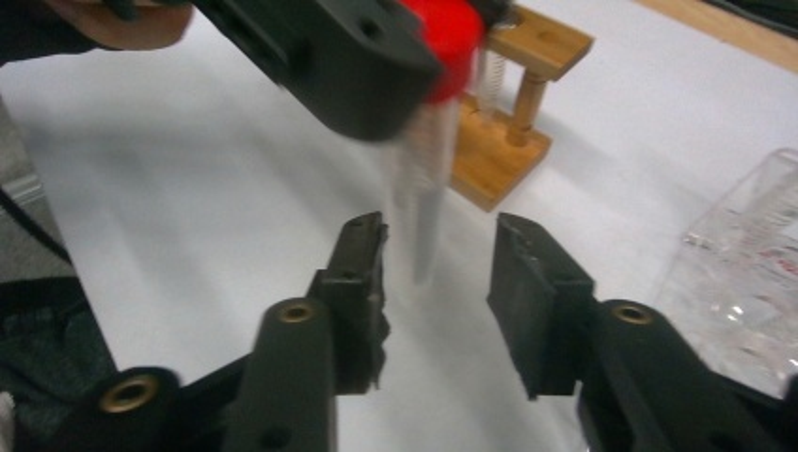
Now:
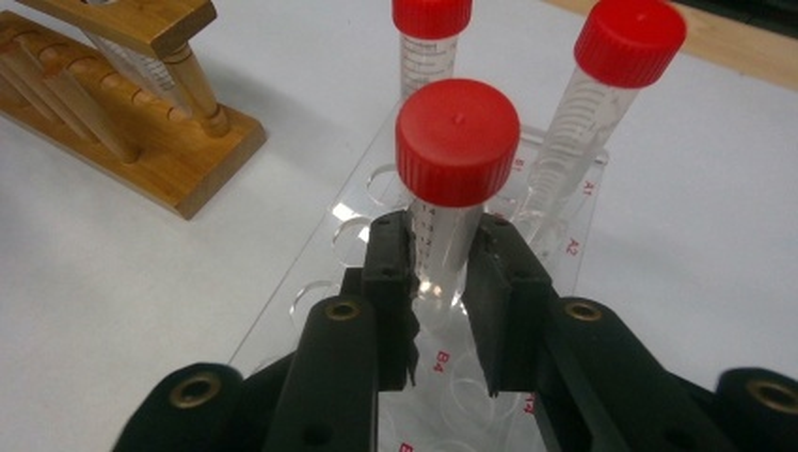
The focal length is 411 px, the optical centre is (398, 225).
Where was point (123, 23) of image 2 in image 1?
[530, 48]
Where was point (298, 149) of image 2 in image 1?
[574, 169]
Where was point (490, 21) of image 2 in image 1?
[737, 83]
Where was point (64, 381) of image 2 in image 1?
[411, 325]
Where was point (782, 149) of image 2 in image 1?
out of view
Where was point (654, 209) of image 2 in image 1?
out of view
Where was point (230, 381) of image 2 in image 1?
on the gripper
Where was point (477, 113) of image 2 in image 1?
moved
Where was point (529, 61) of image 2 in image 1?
[784, 126]
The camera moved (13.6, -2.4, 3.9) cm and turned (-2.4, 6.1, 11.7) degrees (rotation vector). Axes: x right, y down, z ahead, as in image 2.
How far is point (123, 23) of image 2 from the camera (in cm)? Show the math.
In image 1: (530, 48)
Lens distortion: small
Corrected for the turn = (530, 48) rotated by (2.4, -6.1, -11.7) degrees = (446, 13)
Parallax in x = 446 − 123 = 323 px
Pixels from centre = 446 − 398 = 48 px
Depth = (focal length × move right − pixels from centre × move ahead) / parallax = (411 × 13.6 − 48 × 3.9) / 323 = (5589.6 − 187.2) / 323 = 5402.4 / 323 = 16.7 cm
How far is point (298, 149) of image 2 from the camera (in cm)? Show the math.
In image 1: (574, 169)
Lens distortion: small
Corrected for the turn = (574, 169) rotated by (2.4, -6.1, -11.7) degrees = (510, 125)
Parallax in x = 510 − 298 = 212 px
Pixels from centre = 510 − 398 = 112 px
Depth = (focal length × move right − pixels from centre × move ahead) / parallax = (411 × 13.6 − 112 × 3.9) / 212 = (5589.6 − 436.8) / 212 = 5152.8 / 212 = 24.3 cm
